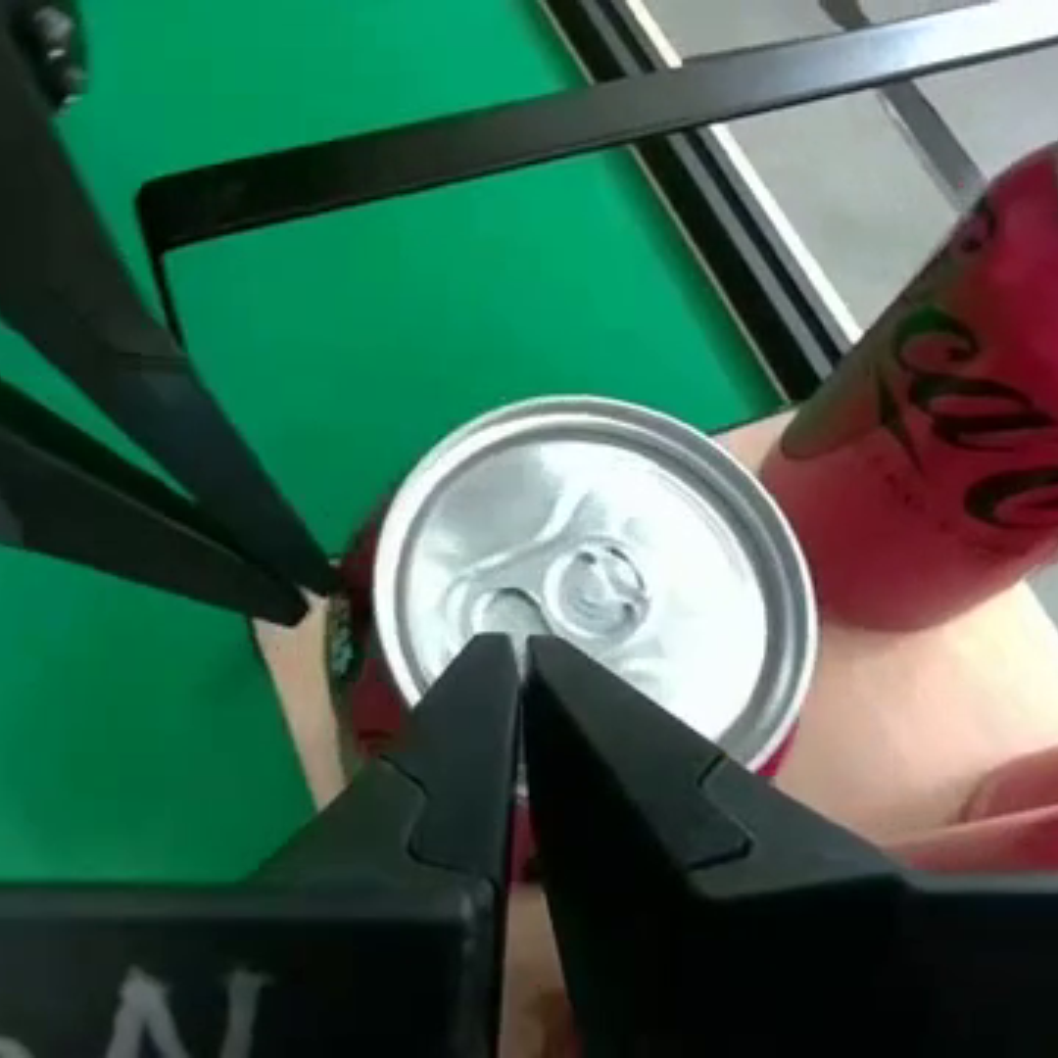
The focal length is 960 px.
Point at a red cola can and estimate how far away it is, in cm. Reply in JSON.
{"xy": [580, 527], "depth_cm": 12.3}
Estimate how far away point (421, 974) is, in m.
0.036
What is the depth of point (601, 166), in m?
0.372
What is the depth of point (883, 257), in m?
1.464
